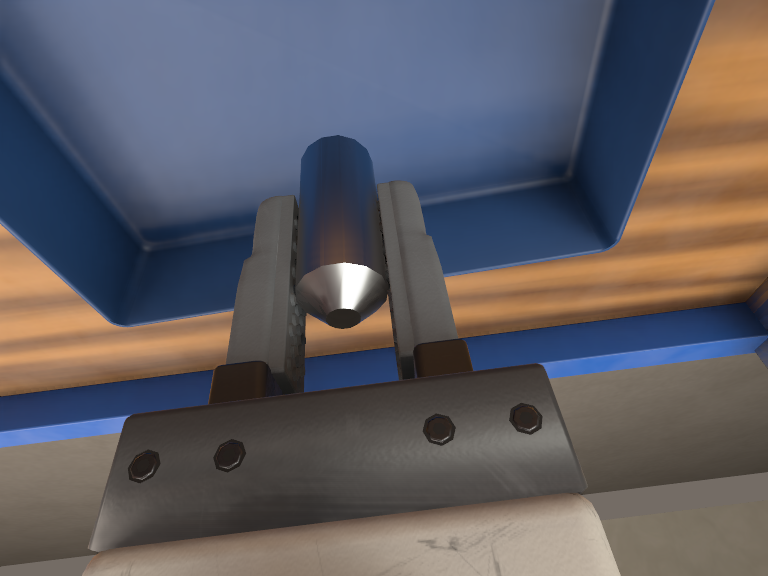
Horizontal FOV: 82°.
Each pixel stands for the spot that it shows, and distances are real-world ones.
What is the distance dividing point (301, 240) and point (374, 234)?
1.8 cm

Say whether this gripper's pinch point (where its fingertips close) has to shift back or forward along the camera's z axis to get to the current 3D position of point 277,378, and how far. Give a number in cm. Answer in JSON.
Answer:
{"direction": "back", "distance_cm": 3.9}

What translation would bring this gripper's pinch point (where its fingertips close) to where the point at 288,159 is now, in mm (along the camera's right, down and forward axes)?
(-36, -44, 99)

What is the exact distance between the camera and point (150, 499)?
6.3 cm

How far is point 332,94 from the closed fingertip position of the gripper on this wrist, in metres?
0.100

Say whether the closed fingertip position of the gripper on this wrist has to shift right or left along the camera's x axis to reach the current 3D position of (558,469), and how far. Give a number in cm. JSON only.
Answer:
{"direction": "right", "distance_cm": 3.7}

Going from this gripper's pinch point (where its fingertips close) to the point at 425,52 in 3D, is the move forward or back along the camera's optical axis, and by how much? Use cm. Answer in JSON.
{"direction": "forward", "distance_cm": 6.4}

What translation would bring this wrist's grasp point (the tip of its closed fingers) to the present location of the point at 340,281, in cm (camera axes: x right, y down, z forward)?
(0.3, 2.1, -3.2)

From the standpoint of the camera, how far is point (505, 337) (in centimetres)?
37.8

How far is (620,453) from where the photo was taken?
11.760 feet

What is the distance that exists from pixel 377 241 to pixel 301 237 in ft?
0.061

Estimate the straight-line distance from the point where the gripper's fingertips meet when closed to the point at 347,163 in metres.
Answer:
0.014

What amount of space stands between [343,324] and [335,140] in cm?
5.6

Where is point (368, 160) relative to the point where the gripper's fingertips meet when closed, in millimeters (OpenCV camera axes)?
(8, -15, 0)

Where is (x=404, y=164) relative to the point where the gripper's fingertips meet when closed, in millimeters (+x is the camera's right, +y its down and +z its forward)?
(24, -43, 107)

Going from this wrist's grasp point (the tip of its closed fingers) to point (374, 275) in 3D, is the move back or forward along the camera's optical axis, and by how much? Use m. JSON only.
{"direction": "back", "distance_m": 0.029}

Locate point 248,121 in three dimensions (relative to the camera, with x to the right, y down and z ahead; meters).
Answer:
(-0.064, -0.079, 0.209)

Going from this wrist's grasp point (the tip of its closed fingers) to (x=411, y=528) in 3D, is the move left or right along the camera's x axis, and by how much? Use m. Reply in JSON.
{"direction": "right", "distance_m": 0.016}

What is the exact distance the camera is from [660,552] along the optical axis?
553.2cm

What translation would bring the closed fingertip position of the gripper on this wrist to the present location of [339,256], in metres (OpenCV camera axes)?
(0.003, 0.015, -0.031)
